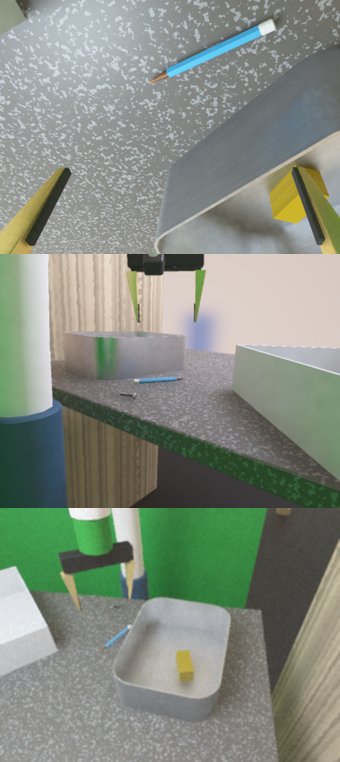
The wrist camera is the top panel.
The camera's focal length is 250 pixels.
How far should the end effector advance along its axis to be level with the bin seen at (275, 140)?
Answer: 53mm
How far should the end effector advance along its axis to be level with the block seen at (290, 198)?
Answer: 87mm
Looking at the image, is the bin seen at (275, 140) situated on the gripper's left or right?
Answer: Right
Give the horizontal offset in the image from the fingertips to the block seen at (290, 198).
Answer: 110mm to the right
